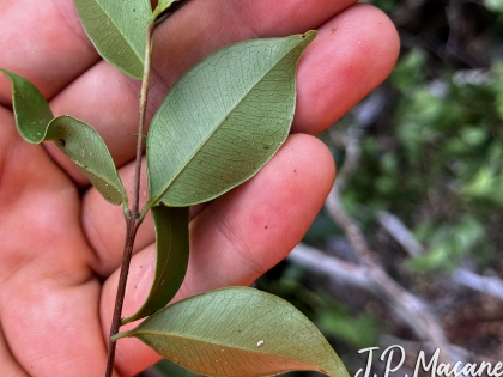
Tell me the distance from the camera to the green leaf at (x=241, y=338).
6.7 inches.
